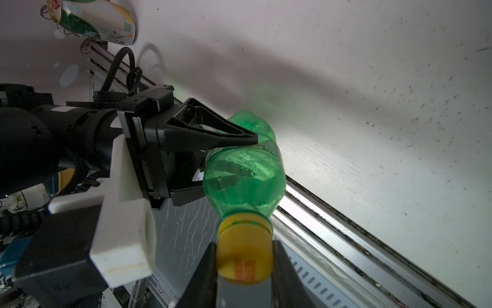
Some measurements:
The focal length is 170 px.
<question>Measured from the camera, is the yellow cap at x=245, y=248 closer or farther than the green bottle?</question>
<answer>closer</answer>
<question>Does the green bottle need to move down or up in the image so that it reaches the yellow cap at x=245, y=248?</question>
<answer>down</answer>
